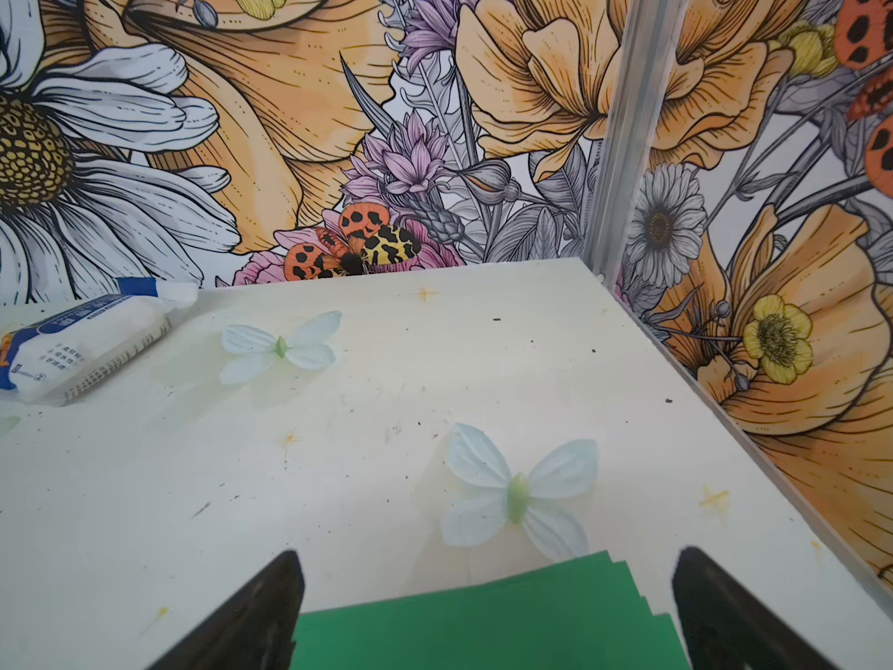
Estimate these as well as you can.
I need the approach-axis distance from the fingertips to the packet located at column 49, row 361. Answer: 16.8 cm.
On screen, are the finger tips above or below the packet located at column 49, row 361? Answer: The finger tips appear below the packet located at column 49, row 361 in the picture.
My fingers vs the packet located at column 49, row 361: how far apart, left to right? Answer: Maybe 31.2 cm left.
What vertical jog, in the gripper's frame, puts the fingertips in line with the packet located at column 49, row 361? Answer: Shift 3.7 cm down.
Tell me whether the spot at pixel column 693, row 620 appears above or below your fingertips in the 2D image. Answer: The spot at pixel column 693, row 620 appears below the fingertips in the 2D image.
